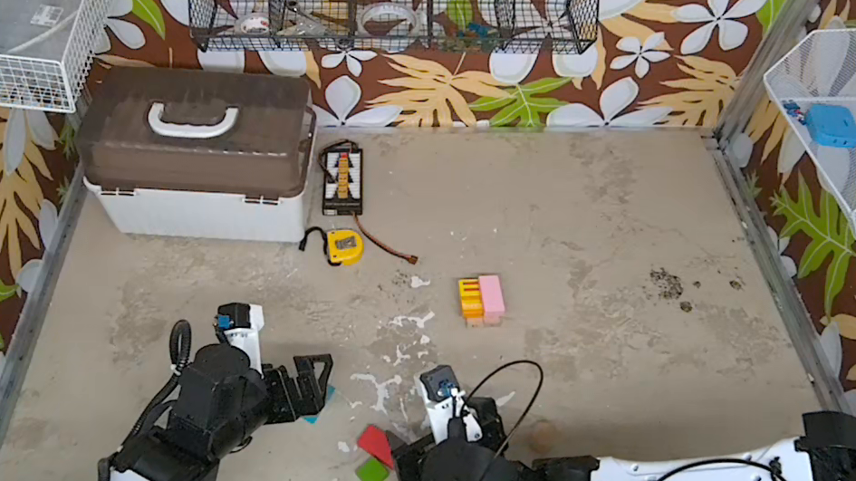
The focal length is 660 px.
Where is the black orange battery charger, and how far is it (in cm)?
(341, 176), 114.2 cm
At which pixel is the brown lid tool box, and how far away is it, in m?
(198, 177), 0.973 m
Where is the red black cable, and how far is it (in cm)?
(409, 257), 105.1 cm
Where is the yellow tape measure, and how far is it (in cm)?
(346, 247), 104.4 cm
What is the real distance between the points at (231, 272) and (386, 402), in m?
0.321
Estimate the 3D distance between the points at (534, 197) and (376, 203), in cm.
27.0
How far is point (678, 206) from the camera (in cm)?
113.2
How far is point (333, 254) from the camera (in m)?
1.037
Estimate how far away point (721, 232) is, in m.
1.100
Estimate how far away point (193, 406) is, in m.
0.643
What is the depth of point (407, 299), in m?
1.010
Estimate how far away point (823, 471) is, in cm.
47.4
